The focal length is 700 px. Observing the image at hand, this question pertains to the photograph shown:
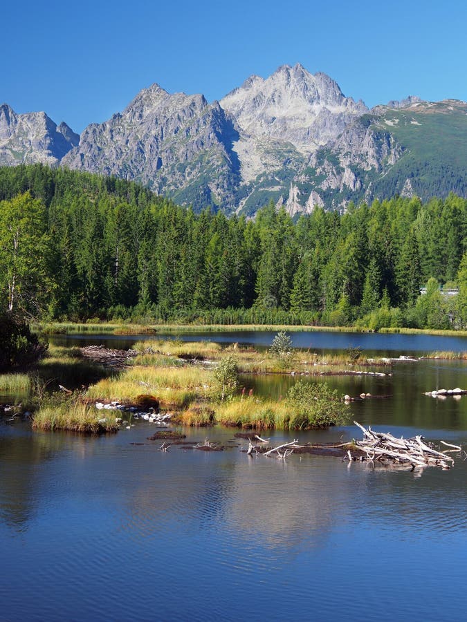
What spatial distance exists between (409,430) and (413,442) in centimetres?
798

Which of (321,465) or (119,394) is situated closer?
(321,465)

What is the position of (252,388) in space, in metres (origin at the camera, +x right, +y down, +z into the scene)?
(1.46, 5.80, 52.94)

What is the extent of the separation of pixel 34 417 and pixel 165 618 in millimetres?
22657

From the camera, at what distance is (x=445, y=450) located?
107 feet

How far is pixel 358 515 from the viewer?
76.5 feet

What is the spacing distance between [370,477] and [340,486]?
2.06 meters

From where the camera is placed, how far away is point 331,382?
58.8 meters

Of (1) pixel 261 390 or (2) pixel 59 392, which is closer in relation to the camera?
(2) pixel 59 392

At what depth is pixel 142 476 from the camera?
27359 millimetres

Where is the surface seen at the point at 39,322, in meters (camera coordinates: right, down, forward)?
(-21.20, 1.25, 77.12)

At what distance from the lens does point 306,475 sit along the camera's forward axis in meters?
28.1

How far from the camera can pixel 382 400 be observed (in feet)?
164

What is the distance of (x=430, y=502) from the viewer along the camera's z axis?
2473cm

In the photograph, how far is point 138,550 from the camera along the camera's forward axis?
65.4 ft

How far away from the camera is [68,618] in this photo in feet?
52.0

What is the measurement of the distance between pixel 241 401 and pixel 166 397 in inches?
225

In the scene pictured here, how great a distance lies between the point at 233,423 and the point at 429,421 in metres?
12.5

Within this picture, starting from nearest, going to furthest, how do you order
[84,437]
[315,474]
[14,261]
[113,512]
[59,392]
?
[113,512] → [315,474] → [84,437] → [59,392] → [14,261]

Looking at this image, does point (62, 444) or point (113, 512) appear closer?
point (113, 512)

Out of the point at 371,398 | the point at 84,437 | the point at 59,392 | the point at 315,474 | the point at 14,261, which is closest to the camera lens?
the point at 315,474

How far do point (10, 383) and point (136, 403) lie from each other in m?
9.64

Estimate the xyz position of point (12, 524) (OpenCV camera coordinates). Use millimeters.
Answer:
(-6779, 6555, 21641)
